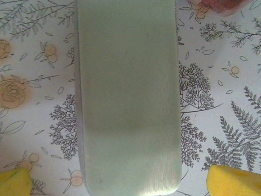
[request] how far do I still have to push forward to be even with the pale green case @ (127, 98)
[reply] 3.9 cm
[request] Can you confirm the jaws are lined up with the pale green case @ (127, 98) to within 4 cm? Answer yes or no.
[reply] yes
